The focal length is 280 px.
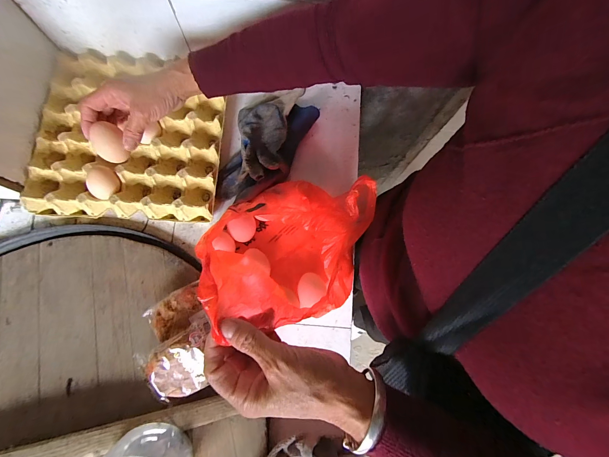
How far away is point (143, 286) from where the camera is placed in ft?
1.390

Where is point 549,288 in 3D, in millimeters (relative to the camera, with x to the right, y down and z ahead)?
(138, 34, 157)

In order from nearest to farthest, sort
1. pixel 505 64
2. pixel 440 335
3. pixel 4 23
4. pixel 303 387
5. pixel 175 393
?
pixel 505 64 → pixel 303 387 → pixel 440 335 → pixel 175 393 → pixel 4 23

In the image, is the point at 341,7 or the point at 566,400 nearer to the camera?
the point at 566,400

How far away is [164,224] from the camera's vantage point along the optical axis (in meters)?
0.460

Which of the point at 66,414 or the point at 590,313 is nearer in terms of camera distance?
the point at 590,313

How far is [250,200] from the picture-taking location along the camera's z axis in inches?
16.87

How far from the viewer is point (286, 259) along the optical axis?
1.465 feet

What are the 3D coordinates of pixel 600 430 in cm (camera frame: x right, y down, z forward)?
(15.1, 10.3, 14.1)

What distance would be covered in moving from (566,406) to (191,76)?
45.1cm

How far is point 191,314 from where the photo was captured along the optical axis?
390mm

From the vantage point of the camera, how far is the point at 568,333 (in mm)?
152

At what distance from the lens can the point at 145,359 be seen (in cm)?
36.6

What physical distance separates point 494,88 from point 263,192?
31.7 cm

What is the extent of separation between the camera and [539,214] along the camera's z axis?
155mm

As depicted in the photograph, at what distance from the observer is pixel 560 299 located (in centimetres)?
15.3

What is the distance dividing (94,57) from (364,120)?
527mm

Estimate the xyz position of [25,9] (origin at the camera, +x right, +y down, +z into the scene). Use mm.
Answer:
(-420, -329, 417)

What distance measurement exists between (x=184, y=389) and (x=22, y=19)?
1.960ft

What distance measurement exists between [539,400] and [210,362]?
0.219 metres

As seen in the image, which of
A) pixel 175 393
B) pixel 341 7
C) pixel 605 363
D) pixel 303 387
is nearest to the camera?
pixel 605 363

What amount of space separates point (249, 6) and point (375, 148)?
46.6cm

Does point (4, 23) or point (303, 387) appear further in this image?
point (4, 23)
